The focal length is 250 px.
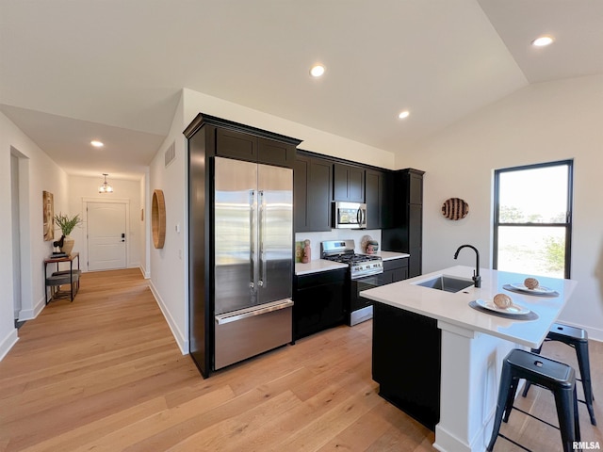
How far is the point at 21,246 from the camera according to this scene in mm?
3609

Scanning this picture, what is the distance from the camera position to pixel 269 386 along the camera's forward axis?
223 cm

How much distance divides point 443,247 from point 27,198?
664 centimetres

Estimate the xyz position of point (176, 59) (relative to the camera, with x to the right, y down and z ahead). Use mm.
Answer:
(-1146, -1527, 2314)

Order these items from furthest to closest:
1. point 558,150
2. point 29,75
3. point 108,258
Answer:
point 108,258 → point 558,150 → point 29,75

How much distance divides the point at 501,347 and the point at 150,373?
3.03 meters

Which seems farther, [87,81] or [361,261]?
[361,261]

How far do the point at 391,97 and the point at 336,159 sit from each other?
1083 millimetres

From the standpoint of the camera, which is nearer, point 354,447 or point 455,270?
point 354,447

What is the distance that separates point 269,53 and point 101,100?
1.91m

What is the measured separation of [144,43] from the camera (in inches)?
84.2

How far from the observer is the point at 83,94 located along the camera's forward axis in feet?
8.60

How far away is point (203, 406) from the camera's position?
2.00 metres

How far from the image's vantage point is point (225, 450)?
5.28 ft

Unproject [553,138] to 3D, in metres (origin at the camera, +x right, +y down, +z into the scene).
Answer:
(3.45, -1.19, 3.45)

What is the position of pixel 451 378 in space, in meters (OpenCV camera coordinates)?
(0.93, 0.94, 1.56)

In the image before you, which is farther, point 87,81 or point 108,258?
point 108,258

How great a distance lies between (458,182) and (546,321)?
3.47 meters

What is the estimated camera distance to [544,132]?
3.52 metres

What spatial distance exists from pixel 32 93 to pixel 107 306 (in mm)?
3216

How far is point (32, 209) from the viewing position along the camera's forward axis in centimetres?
375

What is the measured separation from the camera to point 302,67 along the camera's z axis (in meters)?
2.66

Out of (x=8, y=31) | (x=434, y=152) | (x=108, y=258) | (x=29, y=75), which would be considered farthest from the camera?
(x=108, y=258)
